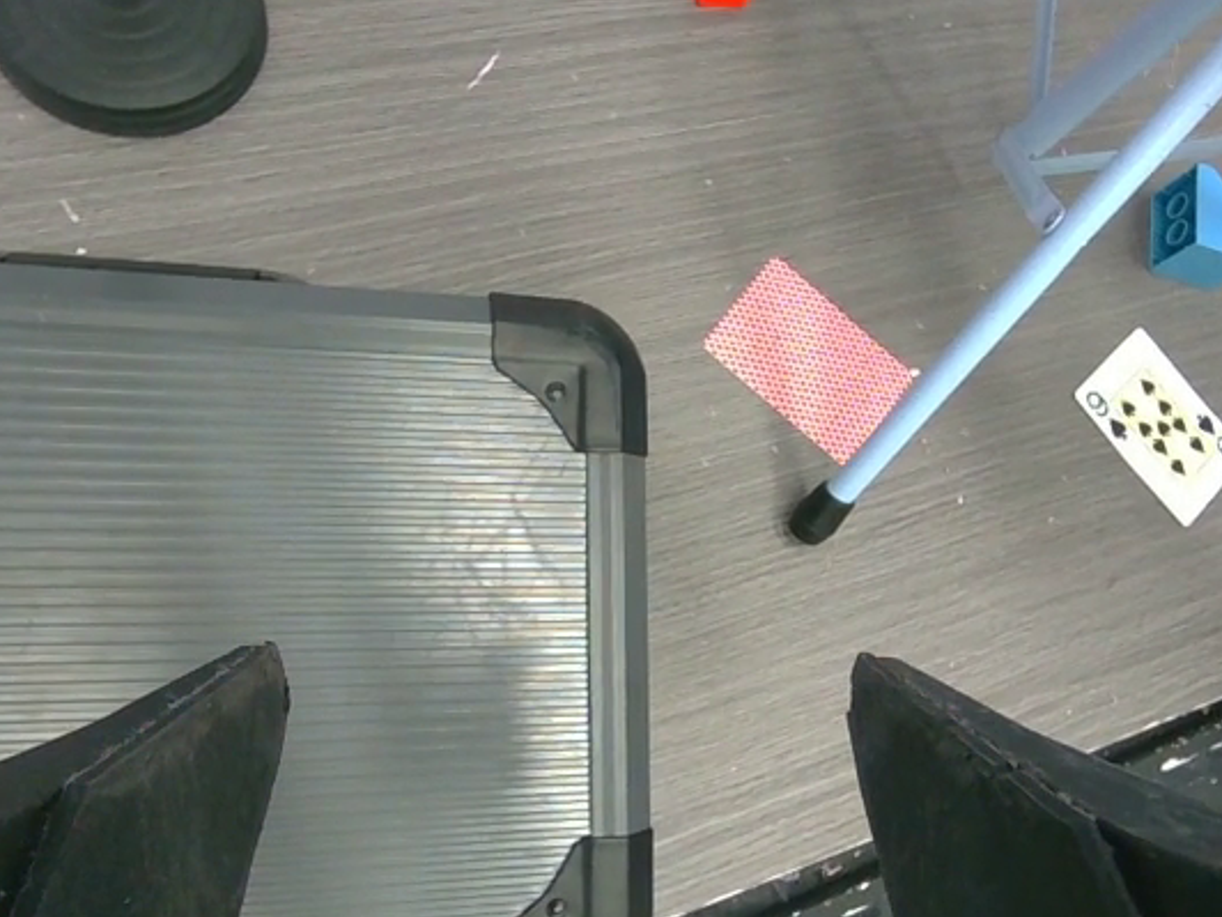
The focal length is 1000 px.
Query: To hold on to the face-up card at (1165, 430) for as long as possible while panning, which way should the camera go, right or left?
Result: right
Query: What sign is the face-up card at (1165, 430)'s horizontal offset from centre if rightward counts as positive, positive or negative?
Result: positive
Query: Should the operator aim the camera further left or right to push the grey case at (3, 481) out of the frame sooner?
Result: right
